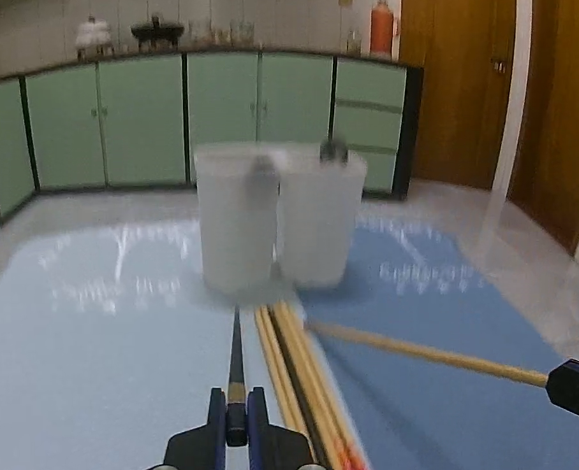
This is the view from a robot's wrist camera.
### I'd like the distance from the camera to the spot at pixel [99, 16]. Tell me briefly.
It's 79.5 in away.

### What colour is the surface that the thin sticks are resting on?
The sticks are resting on a blue surface.

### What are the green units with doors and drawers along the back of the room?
Cabinets

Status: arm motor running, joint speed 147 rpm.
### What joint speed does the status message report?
The reported joint speed is 147 rpm.

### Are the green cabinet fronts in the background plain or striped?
Plain

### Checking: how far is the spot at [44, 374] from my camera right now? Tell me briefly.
I'd say 9.4 in.

